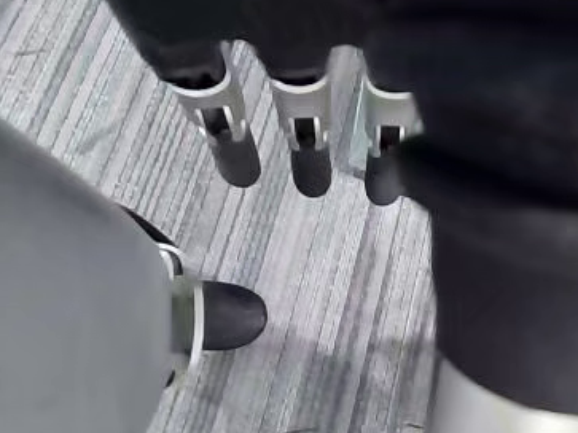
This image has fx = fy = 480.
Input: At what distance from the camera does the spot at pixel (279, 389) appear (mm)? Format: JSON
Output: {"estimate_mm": 486}
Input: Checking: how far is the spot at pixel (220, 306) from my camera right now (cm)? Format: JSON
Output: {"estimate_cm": 45.3}
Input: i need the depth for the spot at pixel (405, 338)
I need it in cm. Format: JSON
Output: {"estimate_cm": 51.9}
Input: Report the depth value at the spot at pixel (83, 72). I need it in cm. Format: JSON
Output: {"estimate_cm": 54.5}
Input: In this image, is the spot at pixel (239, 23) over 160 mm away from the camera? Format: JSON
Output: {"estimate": false}
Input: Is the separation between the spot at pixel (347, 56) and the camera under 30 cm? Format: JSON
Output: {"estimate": false}
